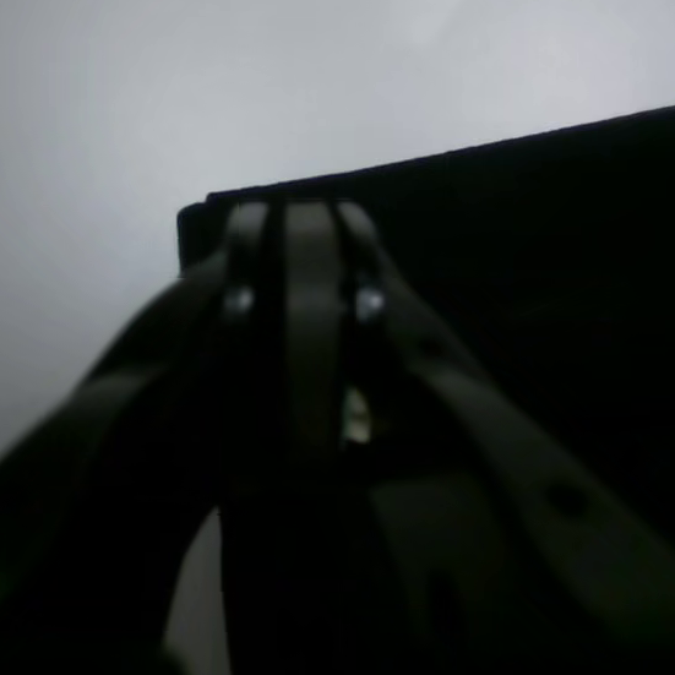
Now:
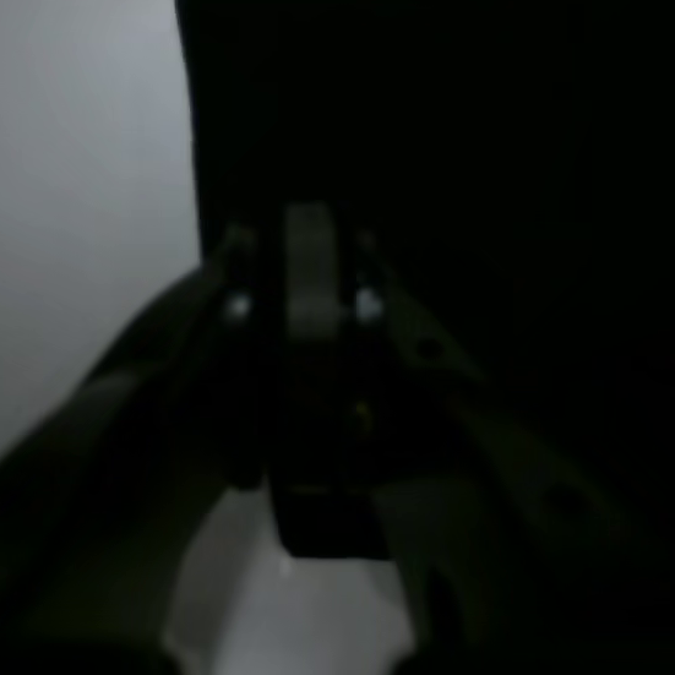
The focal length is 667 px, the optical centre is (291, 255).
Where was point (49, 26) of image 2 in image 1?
[59, 236]
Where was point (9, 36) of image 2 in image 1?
[18, 240]
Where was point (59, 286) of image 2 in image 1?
hidden
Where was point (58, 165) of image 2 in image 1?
[52, 363]
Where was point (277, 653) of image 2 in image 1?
out of view
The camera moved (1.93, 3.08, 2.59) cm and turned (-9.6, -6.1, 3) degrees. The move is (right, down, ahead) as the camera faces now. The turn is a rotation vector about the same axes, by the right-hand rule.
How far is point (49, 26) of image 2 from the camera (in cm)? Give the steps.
Match in image 1: (59, 236)
Lens distortion: small
With the camera's turn undone = (59, 236) rotated by (9.6, 6.1, -3) degrees = (129, 135)
Parallax in y = 135 - 26 = 109 px
Pixels from centre = 135 - 255 = -120 px
Depth = (focal length * move down - pixels from centre * move ahead) / parallax = (667 * 3.08 - (-120) * 2.59) / 109 = (2054.36 - (-310.8)) / 109 = 2365.16 / 109 = 21.7 cm
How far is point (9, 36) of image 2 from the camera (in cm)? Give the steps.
Match in image 1: (18, 240)
Lens distortion: small
With the camera's turn undone = (18, 240) rotated by (9.6, 6.1, -3) degrees = (91, 142)
Parallax in y = 142 - 36 = 106 px
Pixels from centre = 142 - 255 = -113 px
Depth = (focal length * move down - pixels from centre * move ahead) / parallax = (667 * 3.08 - (-113) * 2.59) / 106 = (2054.36 - (-292.67)) / 106 = 2347.03 / 106 = 22.1 cm
